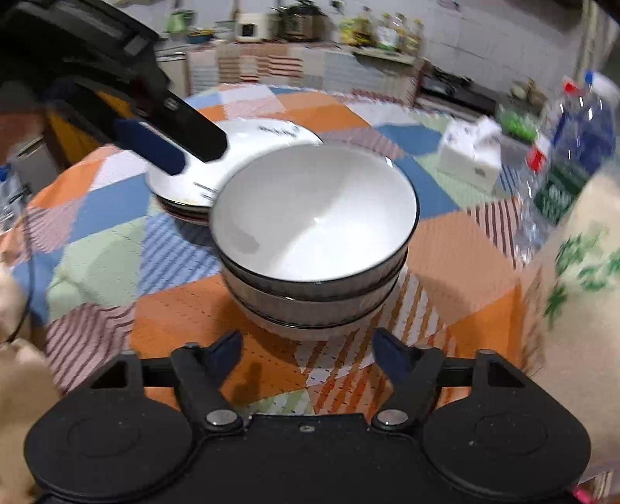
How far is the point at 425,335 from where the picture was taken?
21.4 cm

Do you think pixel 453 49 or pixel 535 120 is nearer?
pixel 535 120

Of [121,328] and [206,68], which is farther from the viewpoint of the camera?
[206,68]

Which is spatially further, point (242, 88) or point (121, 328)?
point (242, 88)

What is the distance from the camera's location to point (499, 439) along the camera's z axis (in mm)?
41

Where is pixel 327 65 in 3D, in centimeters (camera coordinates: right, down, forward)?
(8.7, -97.4, 113.8)

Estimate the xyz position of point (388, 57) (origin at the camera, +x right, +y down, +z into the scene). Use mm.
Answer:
(351, -926, 985)

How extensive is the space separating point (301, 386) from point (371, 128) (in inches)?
17.51

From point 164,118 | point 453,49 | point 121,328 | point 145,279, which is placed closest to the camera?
point 164,118

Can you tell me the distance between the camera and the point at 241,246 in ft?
0.48

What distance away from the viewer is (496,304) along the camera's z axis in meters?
0.23

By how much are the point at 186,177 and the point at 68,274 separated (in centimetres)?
18.4

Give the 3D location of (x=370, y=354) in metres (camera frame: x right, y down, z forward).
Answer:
(0.045, 0.063, 0.203)

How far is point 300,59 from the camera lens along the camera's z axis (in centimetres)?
115.8

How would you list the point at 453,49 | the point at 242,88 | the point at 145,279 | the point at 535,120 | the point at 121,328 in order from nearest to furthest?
1. the point at 121,328
2. the point at 145,279
3. the point at 535,120
4. the point at 242,88
5. the point at 453,49

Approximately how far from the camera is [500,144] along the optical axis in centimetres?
35.7

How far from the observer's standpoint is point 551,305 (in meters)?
0.13

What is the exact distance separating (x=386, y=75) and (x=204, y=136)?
1.31m

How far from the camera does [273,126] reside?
35.6 centimetres

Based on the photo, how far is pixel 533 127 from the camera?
1.101ft

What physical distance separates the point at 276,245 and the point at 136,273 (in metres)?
0.18

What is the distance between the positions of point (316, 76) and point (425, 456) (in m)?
1.52

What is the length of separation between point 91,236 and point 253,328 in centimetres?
25.4
